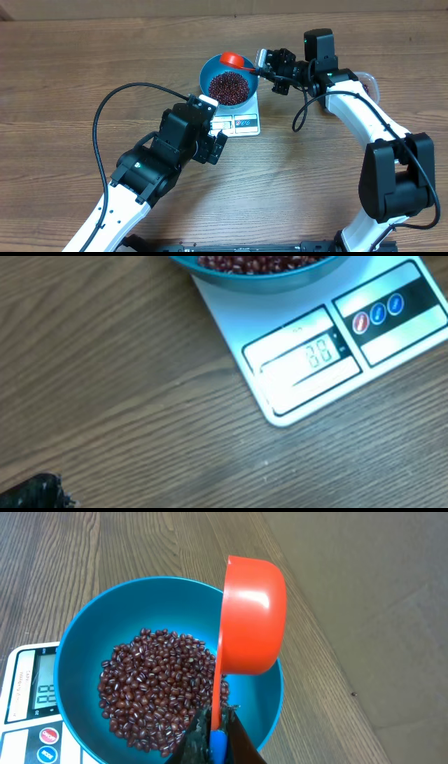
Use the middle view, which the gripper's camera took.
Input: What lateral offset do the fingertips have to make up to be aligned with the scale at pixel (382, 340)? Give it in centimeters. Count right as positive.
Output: 7.5
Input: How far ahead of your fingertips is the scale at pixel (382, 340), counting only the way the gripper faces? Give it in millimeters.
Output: 203
